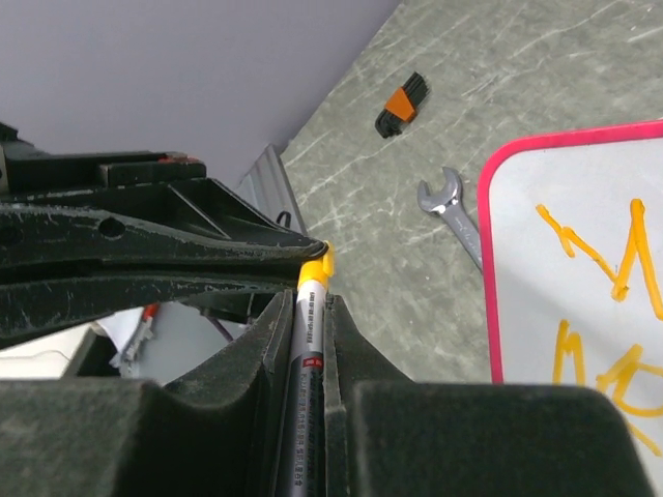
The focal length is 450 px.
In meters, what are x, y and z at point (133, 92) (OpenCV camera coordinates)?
(-0.274, -0.215, 0.614)

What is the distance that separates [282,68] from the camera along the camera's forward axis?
0.650 metres

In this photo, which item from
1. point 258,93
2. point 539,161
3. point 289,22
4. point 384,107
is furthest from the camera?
point 258,93

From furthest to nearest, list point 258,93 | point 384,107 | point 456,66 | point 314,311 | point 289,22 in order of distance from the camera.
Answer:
point 258,93
point 289,22
point 384,107
point 456,66
point 314,311

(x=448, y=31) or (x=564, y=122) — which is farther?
(x=448, y=31)

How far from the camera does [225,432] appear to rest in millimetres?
45

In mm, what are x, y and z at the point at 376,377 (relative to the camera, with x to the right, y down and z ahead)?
(8, 23, 79)

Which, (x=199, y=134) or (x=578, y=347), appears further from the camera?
(x=199, y=134)

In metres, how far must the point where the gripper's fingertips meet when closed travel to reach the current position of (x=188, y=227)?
0.083

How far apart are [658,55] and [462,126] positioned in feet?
0.541

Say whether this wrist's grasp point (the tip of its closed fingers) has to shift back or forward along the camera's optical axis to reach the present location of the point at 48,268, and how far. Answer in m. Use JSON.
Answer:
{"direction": "forward", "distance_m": 0.020}

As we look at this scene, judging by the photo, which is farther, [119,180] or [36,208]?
[119,180]

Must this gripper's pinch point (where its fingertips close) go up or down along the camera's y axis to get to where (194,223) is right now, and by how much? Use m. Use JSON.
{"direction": "up", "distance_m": 0.029}

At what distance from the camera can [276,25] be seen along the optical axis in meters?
0.604

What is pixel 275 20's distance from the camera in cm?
59.9

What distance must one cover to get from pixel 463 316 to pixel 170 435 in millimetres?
380

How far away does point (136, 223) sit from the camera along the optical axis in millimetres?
173

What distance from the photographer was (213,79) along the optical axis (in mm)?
632

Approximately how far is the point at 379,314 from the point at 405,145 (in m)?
0.191

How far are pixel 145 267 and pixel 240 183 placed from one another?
2.008ft

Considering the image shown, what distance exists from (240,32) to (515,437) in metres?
0.656

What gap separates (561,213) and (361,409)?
18.0cm

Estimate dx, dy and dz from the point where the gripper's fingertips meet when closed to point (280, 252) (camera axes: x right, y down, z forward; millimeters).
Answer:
(-14, -17, 31)

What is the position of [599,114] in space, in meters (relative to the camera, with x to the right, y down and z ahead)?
(0.210, -0.105, 0.351)

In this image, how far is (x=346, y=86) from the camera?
0.628 m

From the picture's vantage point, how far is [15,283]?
162 millimetres

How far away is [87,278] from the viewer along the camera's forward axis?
17.3 centimetres
